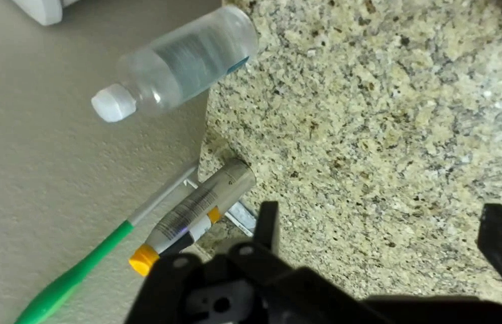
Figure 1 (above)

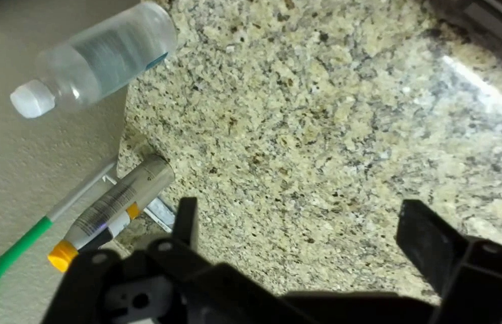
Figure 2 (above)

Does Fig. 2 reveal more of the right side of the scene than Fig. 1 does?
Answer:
Yes.
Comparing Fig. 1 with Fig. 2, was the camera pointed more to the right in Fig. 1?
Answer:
No.
